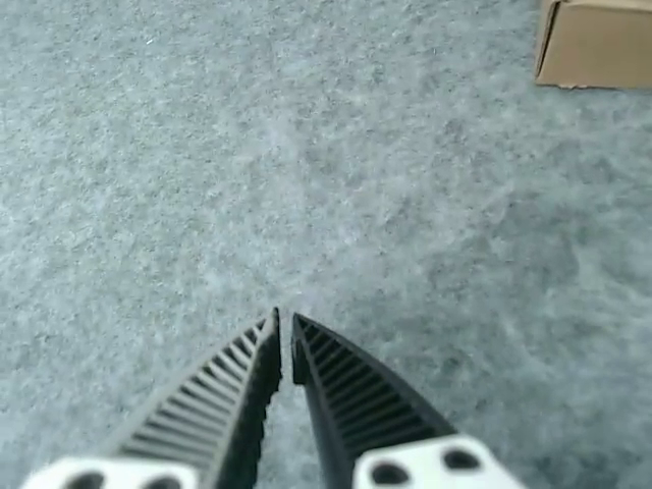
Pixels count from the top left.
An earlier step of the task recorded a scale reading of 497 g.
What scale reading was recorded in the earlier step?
The recorded scale reading was 497 g.

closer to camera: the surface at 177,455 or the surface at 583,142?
surface at 177,455

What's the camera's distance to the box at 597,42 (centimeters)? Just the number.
17.3

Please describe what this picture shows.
The picture shows a mottled grey surface with a pair of dark, ridged gripper fingers at the bottom and part of a brown cardboard object in the upper right corner.

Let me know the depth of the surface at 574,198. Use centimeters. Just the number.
17.9

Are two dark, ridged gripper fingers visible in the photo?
Yes, two dark, ridged gripper fingers are visible.

